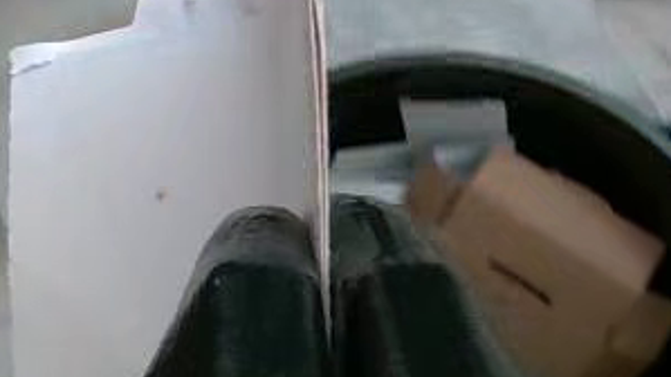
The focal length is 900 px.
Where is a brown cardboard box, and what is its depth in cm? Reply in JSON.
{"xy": [557, 268], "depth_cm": 47.7}
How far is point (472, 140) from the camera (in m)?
0.51
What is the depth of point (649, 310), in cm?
46.4
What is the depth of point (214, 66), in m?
0.14
